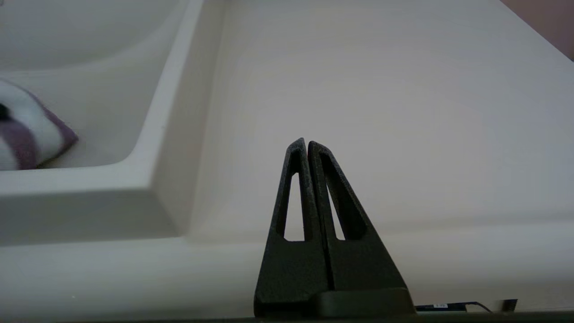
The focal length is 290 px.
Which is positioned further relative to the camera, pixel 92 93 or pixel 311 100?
pixel 92 93

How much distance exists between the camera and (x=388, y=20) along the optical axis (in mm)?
387

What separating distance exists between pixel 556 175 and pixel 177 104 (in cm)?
30.1

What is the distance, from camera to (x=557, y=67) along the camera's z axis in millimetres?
311

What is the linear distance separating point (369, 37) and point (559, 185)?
0.25 meters

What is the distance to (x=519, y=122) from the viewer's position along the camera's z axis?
0.877ft

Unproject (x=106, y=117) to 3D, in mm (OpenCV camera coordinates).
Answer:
(-212, -52, 335)

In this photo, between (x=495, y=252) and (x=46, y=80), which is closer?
(x=495, y=252)

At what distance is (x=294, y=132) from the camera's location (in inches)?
10.66

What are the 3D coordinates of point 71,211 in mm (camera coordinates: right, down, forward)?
(-127, 29, 167)

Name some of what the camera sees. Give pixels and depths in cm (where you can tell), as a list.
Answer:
- counter [381,89]: 30.3 cm
- towel [32,134]

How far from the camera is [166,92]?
19.9 centimetres

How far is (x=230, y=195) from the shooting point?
9.11 inches

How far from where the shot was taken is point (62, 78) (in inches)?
15.51

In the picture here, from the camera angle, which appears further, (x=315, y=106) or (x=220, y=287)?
(x=315, y=106)

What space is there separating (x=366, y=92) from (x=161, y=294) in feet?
0.84

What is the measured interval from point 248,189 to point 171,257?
76 mm

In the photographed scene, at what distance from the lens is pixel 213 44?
0.33 meters
